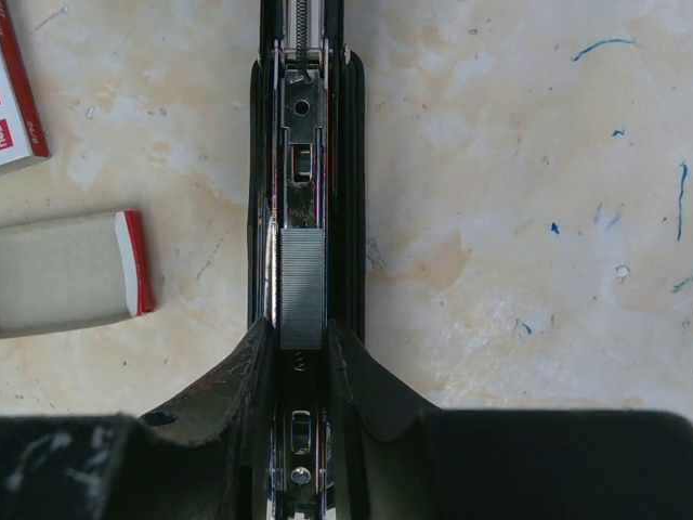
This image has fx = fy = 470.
### The point at (25, 77) is how far from the camera?
The depth is 16.5 cm.

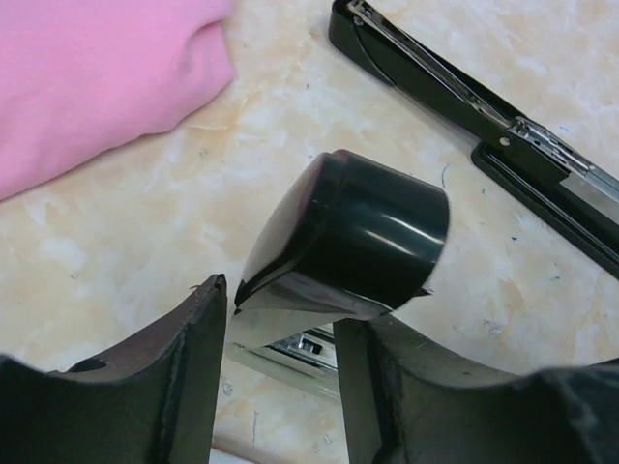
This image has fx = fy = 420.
### The point at (40, 237) is how far from the camera?
The depth is 21.5 cm.

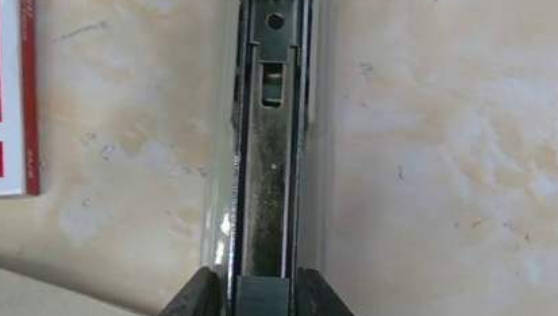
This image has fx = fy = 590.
### The point at (35, 2) is how far from the camera?
The depth is 17.7 cm.

